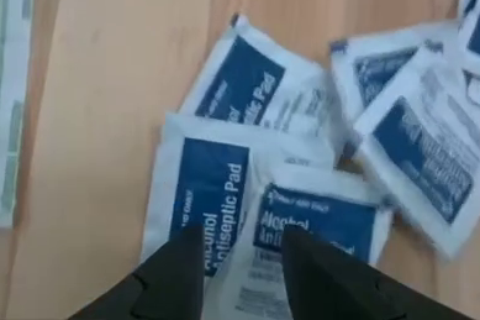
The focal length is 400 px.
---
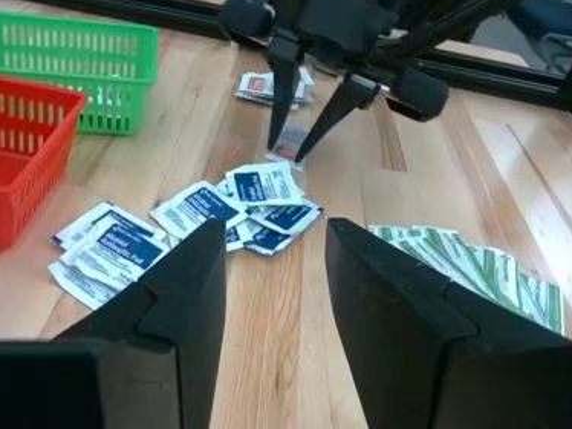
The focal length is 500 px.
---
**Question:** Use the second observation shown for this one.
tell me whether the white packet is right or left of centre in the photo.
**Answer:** left

